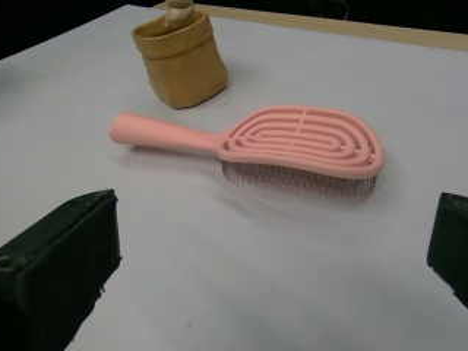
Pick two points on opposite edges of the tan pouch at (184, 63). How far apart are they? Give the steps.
True size ≈ 7.5 cm
Endpoints: (172, 30), (199, 102)
Apparent size = √((199 - 172)² + (102 - 30)²) = 77 px
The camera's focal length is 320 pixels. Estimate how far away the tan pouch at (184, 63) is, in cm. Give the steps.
Distance = focal length · true size / apparent size = 320 · 7.5 / 77 = 31.2 cm
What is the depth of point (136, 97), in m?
0.374
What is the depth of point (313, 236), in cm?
20.2
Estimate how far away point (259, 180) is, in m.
0.241
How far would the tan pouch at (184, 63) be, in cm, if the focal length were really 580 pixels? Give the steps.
Distance = focal length · true size / apparent size = 580 · 7.5 / 77 = 56.5 cm
